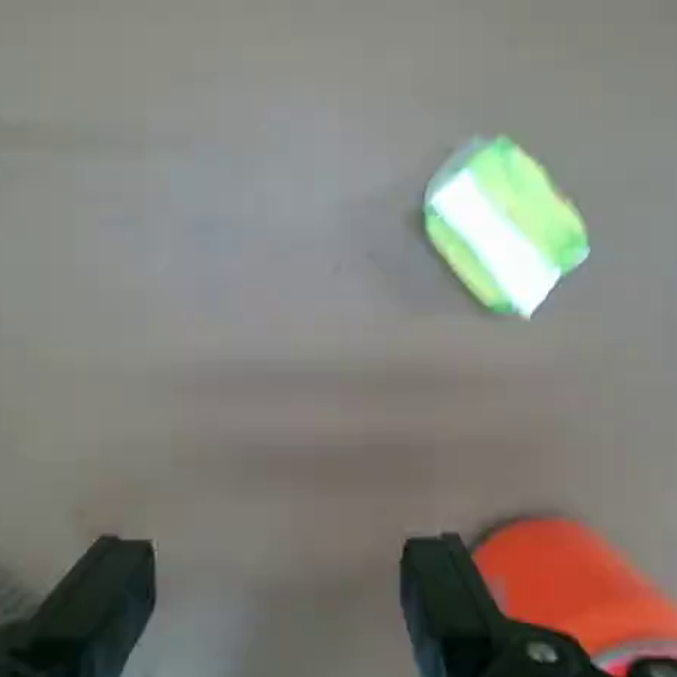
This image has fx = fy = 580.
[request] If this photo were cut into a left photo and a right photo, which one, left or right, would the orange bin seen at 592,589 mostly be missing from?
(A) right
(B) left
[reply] (B)
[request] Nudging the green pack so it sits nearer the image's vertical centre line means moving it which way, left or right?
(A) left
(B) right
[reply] (A)
